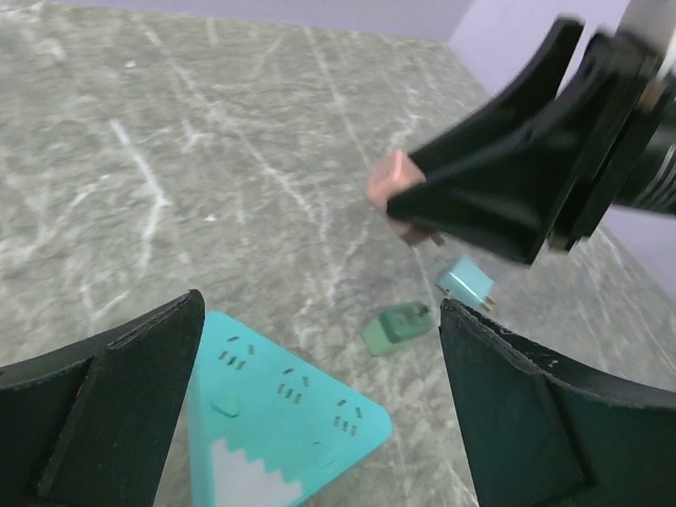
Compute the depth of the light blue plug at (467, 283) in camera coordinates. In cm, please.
Around 40.2 centimeters.
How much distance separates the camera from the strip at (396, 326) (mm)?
315 millimeters, roughly.
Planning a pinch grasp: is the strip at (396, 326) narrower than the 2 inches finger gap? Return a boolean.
true
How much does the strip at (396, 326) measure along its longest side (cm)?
Roughly 6.0 centimeters at its longest.
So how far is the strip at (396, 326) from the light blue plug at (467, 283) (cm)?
12.2 centimeters or so.
